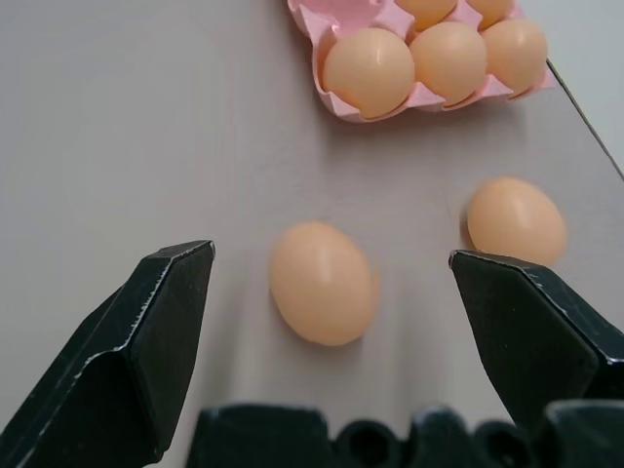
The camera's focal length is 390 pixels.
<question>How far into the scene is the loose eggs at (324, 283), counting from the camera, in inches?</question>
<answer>I'd say 5.0 in.</answer>
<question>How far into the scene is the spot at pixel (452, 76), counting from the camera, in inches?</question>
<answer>I'd say 7.2 in.</answer>
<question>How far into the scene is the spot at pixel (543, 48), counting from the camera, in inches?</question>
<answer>I'd say 7.6 in.</answer>
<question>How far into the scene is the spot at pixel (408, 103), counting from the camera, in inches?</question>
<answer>I'd say 6.9 in.</answer>
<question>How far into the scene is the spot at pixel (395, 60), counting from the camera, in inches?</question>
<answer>I'd say 6.6 in.</answer>
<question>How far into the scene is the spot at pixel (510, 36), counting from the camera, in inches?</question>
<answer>I'd say 7.7 in.</answer>
